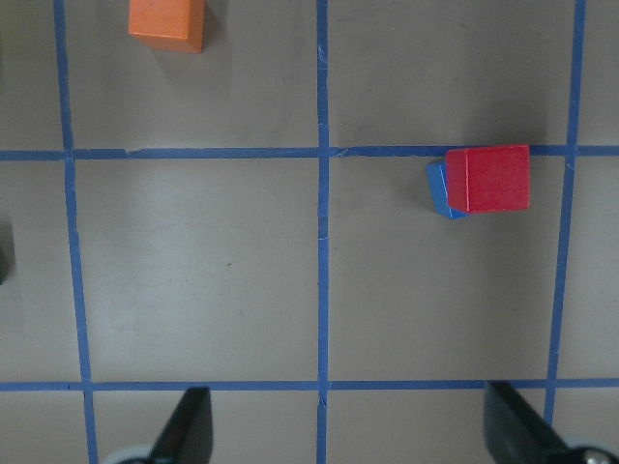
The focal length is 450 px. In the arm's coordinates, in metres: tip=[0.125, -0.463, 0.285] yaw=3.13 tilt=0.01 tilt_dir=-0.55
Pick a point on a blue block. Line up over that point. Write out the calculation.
Blue block: pixel (435, 169)
Going straight down, the gripper lands at: (327, 265)
Gap right in the picture ≈ 0.096 m
Gap up in the picture ≈ 0.091 m
Picture right, in the arm's axes = (cos(yaw), sin(yaw)) = (cos(3.13), sin(3.13)) = (-1.000, 0.012)
Picture up, in the arm's axes = (-sin(yaw), cos(yaw)) = (-0.012, -1.000)
Move = gap right * picture right + gap up * picture up = 0.096 * (-1.000, 0.012) + 0.091 * (-0.012, -1.000) = (-0.097, -0.090) m
New position = tip + move = (0.125, -0.463) + (-0.097, -0.090) = (0.028, -0.553) m
Length of the move = sqrt((-0.097)^2 + (-0.090)^2) = 0.132 m
Lined up before the move (within 0.02 m)? 0.132 >= 0.02, so no
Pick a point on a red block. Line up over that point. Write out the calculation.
Red block: pixel (488, 176)
Going straight down, the gripper lands at: (327, 265)
Gap right in the picture ≈ 0.122 m
Gap up in the picture ≈ 0.083 m
Picture right, in the arm's axes = (cos(yaw), sin(yaw)) = (cos(3.13), sin(3.13)) = (-1.000, 0.012)
Picture up, in the arm's axes = (-sin(yaw), cos(yaw)) = (-0.012, -1.000)
Move = gap right * picture right + gap up * picture up = 0.122 * (-1.000, 0.012) + 0.083 * (-0.012, -1.000) = (-0.123, -0.082) m
New position = tip + move = (0.125, -0.463) + (-0.123, -0.082) = (0.002, -0.545) m
Length of the move = sqrt((-0.123)^2 + (-0.082)^2) = 0.148 m
Lined up before the move (within 0.02 m)? 0.148 >= 0.02, so no
